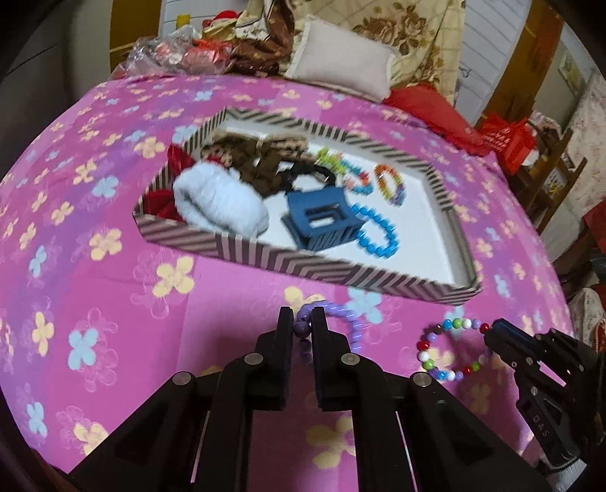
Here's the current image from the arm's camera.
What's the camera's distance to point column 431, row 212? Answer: 0.296 metres
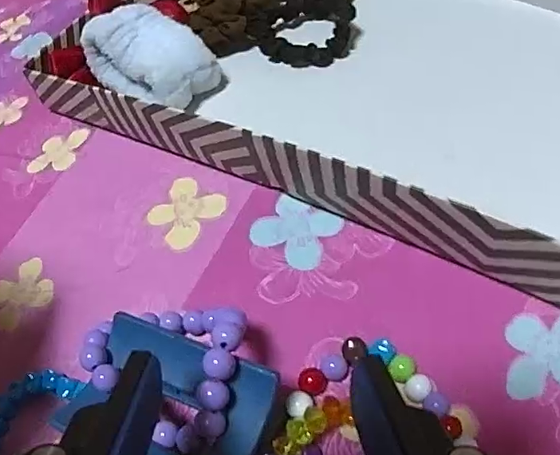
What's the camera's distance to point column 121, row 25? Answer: 0.255 metres
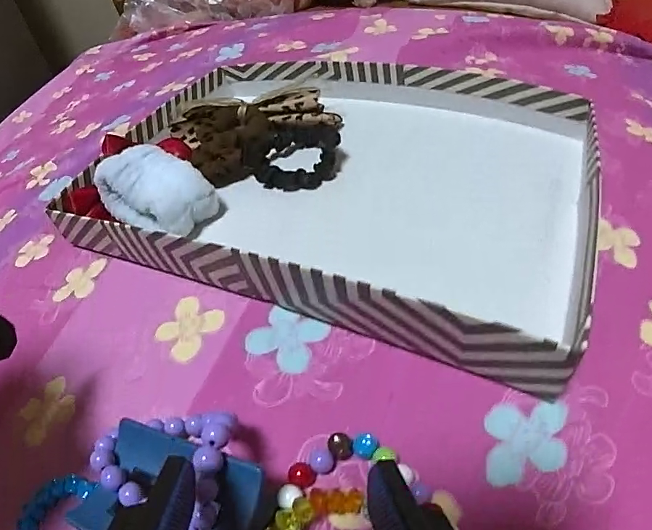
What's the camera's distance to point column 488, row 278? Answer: 0.208 metres
